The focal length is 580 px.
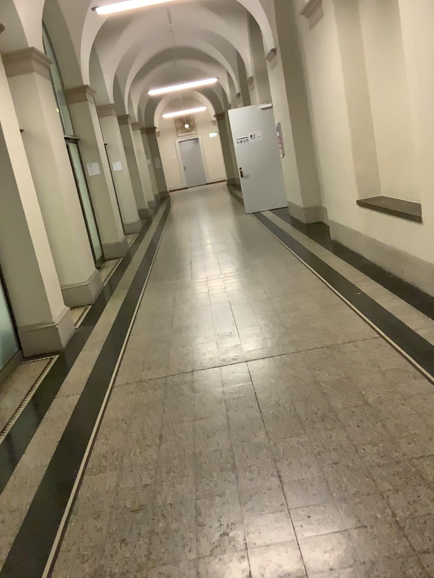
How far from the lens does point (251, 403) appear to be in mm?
3562

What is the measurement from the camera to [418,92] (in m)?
4.28

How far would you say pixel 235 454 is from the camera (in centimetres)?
301

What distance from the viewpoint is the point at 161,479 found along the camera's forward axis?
2910 millimetres

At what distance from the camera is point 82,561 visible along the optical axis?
2410mm

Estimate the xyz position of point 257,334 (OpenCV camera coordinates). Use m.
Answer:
(0.33, 0.38, 4.76)

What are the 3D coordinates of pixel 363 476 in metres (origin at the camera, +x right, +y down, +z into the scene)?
(0.65, 0.84, 2.61)

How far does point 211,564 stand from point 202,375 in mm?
1924

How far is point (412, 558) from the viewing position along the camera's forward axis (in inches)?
82.4

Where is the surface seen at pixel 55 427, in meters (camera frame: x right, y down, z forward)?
(-1.04, 0.90, 3.75)

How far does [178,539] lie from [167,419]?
45.6 inches

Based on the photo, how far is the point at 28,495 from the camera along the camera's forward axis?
2984 mm

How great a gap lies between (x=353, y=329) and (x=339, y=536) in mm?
2402

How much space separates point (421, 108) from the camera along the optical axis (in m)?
4.32

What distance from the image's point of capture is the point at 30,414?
405 centimetres

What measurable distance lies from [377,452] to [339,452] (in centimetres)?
18
